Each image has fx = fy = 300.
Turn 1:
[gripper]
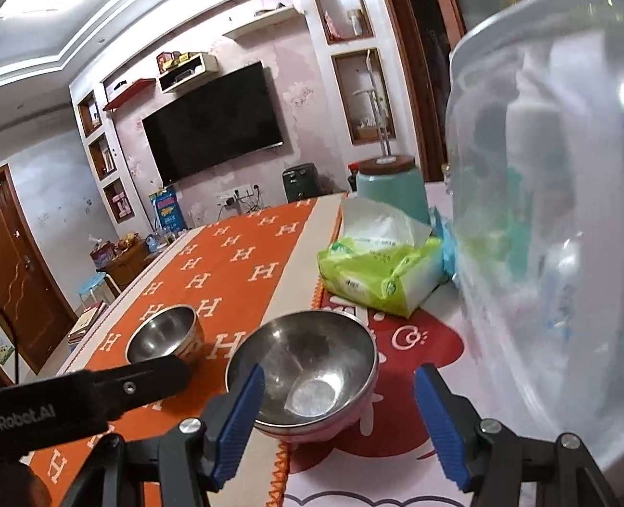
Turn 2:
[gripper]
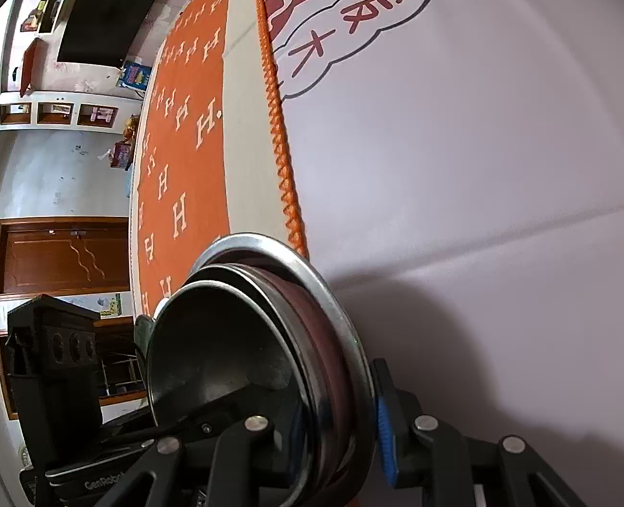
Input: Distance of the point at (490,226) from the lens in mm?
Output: 102
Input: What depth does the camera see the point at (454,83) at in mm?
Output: 112
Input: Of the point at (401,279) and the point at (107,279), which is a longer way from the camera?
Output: point at (107,279)
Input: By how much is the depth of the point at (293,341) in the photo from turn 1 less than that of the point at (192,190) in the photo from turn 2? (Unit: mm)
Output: 60
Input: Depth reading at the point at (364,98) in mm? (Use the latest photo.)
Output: 150
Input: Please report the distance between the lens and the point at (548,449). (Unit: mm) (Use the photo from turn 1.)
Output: 50
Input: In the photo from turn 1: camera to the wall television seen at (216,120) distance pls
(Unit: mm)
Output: 1896
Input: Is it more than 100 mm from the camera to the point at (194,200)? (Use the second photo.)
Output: Yes.
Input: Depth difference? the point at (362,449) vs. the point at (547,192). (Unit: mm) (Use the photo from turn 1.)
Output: 56
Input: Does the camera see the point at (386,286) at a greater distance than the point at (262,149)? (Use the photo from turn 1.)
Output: No.
